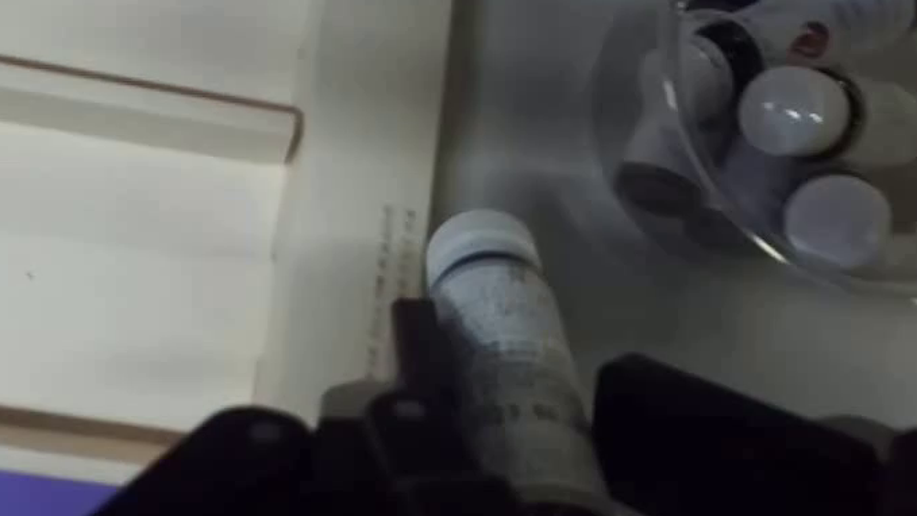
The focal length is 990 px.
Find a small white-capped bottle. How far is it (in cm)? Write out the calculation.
Position in the image: (839, 208)
Edge pixels: (837, 174), (837, 269)
Apparent size = 269 − 174 = 95 px
Actual size ≈ 2.4 cm
Depth = focal length × actual size ÷ apparent size = 990 × 2.4 ÷ 95 = 25.0 cm
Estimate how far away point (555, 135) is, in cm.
29.7
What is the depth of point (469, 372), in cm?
15.8
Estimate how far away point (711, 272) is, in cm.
30.0
